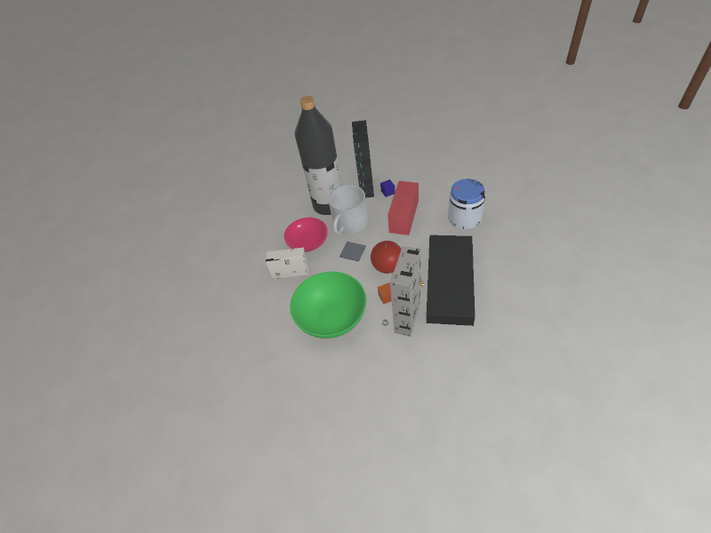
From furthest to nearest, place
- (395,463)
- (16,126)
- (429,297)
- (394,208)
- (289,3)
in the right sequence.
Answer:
(289,3), (16,126), (394,208), (429,297), (395,463)

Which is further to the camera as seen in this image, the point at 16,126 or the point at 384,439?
the point at 16,126

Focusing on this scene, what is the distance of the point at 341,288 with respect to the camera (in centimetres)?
101.7

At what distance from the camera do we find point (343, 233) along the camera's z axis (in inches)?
45.36

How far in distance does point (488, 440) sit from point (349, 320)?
1.184 ft

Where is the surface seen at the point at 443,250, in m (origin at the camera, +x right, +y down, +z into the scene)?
(0.202, -0.036, 1.036)

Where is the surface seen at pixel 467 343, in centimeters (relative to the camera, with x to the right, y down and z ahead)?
(22.8, 15.7, 92.6)

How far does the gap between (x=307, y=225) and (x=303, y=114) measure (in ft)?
0.93

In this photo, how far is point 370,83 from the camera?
62.14 inches

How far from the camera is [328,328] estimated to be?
0.98 m

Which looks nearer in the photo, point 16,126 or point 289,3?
point 16,126

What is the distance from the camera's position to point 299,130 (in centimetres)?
101.8

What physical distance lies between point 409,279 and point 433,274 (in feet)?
0.65

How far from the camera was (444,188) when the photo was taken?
47.74 inches

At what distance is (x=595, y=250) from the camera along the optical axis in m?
1.04

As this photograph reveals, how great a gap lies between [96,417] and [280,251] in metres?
0.50

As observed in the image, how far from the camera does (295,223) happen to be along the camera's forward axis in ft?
3.80

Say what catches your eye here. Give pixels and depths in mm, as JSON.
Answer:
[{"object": "tile", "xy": [352, 251], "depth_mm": 1107}, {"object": "box", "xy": [363, 157], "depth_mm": 1117}, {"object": "jar", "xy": [466, 203], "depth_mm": 1048}, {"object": "bottle", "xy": [317, 155], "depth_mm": 1046}]
